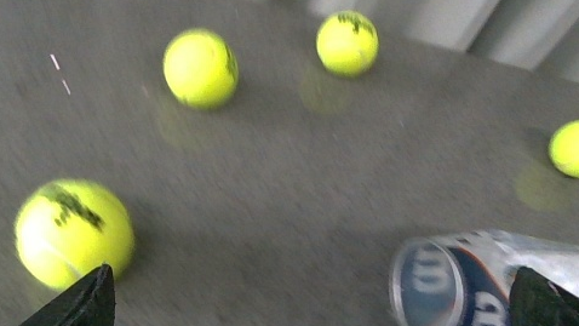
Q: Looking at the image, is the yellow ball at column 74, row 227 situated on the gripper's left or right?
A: left
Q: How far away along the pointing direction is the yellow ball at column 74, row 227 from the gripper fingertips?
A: 151 mm
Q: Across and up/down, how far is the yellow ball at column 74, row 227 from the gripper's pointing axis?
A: 117 mm left, 90 mm down
